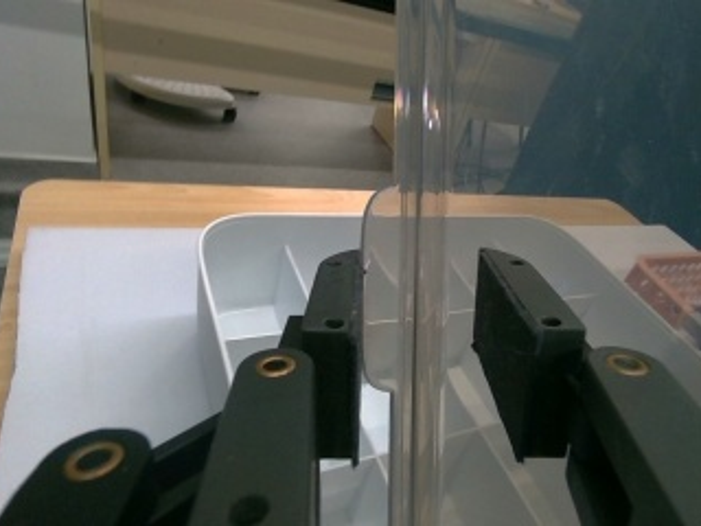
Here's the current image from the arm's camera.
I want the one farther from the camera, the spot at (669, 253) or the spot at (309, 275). The spot at (309, 275)
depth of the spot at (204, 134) Approx. 174 centimeters
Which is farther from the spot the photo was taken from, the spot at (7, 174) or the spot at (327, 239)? The spot at (7, 174)
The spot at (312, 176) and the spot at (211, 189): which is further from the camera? The spot at (312, 176)
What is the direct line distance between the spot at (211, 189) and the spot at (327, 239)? Approx. 20 centimeters
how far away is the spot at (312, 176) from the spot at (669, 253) Approx. 160 centimeters
